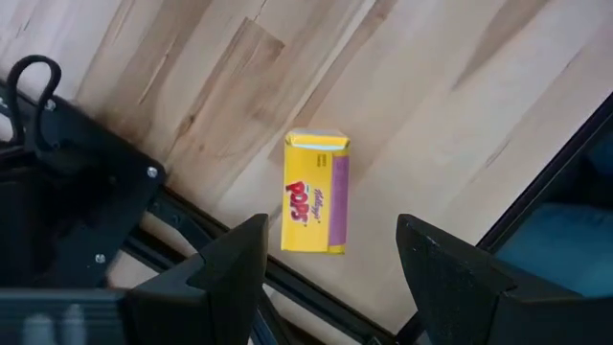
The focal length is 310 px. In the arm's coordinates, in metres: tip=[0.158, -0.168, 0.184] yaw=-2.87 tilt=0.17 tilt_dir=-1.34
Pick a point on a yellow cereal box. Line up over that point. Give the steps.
Yellow cereal box: pixel (316, 181)
Going straight down, the gripper lands at: (325, 185)
Gap right in the image ~ -0.006 m
Gap up in the image ~ 0.003 m
Image right, in the arm's axes = (cos(yaw), sin(yaw)) = (cos(-2.87), sin(-2.87)) = (-0.963, -0.268)
Image up, in the arm's axes = (-sin(yaw), cos(yaw)) = (0.268, -0.963)
Move = gap right * image right + gap up * image up = -0.006 * (-0.963, -0.268) + 0.003 * (0.268, -0.963) = (0.007, -0.001) m
Goal = tip + move = (0.158, -0.168) + (0.007, -0.001) = (0.165, -0.169) m
Length of the move = sqrt(0.007**2 + (-0.001)**2) = 0.007 m
Lined up already (within 0.02 m)? 0.007 < 0.02, so yes
